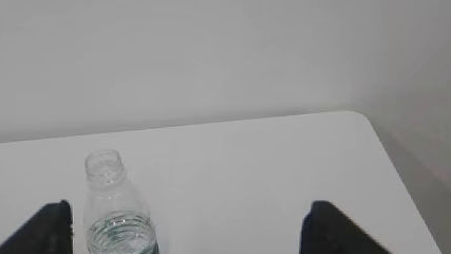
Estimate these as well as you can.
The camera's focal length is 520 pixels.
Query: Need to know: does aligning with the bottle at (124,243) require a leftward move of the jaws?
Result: yes
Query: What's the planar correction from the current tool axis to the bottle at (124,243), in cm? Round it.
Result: 4 cm left, 20 cm down
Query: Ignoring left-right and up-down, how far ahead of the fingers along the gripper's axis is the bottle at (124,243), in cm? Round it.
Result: 25 cm
